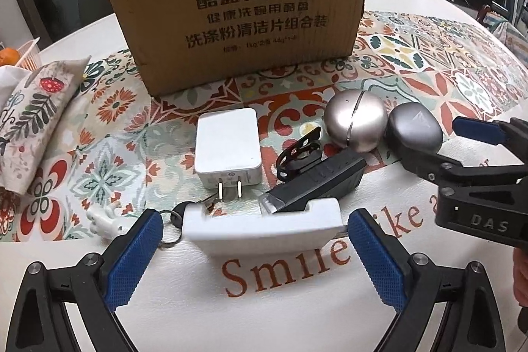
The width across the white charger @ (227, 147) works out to 0.043 metres.
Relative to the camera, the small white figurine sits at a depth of 0.123 metres.
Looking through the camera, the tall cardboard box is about 0.159 metres away.
